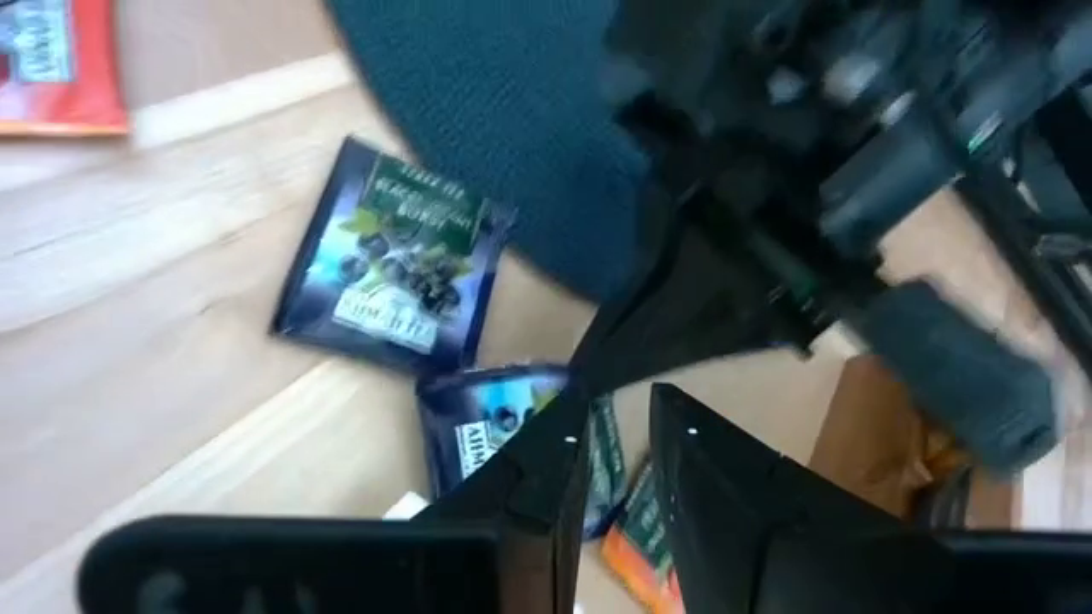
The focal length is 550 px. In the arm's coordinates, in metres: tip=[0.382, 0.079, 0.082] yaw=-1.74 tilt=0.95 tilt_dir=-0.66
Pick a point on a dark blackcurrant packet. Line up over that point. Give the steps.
Dark blackcurrant packet: pixel (388, 289)
Where the gripper would land: (445, 468)
Error right in the picture ≈ -0.024 m
Error up in the picture ≈ 0.057 m
Picture right, in the arm's axes = (cos(yaw), sin(yaw)) = (cos(-1.74), sin(-1.74)) = (-0.168, -0.986)
Picture up, in the arm's axes = (-sin(yaw), cos(yaw)) = (0.986, -0.168)
Move = error right * picture right + error up * picture up = -0.024 * (-0.168, -0.986) + 0.057 * (0.986, -0.168) = (0.060, 0.014) m
Goal = tip + move = (0.382, 0.079) + (0.060, 0.014) = (0.442, 0.093) m
Length of the move = sqrt(0.060^2 + 0.014^2) = 0.062 m
Lined up before the move (within 0.02 m)? 0.062 >= 0.02, so no
